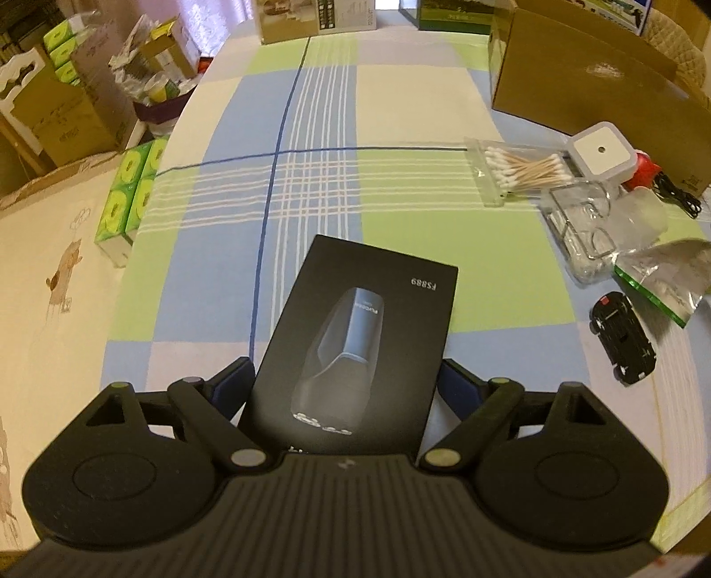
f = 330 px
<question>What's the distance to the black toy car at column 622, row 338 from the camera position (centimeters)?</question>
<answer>16.5 centimeters</answer>
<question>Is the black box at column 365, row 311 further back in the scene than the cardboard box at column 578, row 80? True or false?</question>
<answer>False</answer>
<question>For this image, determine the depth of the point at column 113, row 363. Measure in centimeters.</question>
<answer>19.1 centimeters</answer>
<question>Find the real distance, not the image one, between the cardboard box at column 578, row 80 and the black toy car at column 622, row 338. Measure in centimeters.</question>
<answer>25.4 centimeters</answer>
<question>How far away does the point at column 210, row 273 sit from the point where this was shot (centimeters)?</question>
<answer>22.4 centimeters</answer>
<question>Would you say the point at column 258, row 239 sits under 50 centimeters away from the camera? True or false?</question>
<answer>True</answer>
